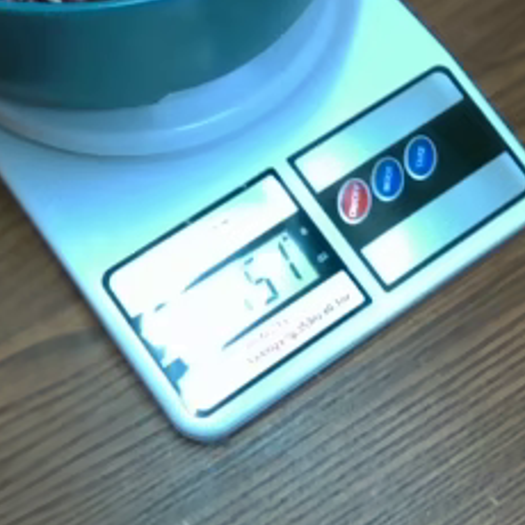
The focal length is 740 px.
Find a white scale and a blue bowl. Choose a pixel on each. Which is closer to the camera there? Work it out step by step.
White scale: at (259, 211), depth ≈ 24.3 cm
Blue bowl: at (101, 53), depth ≈ 18.3 cm
Comparison: 18.3 < 24.3
Closer: blue bowl
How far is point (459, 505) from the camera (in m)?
0.24
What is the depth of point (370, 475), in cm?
23.9
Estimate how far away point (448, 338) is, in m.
0.25
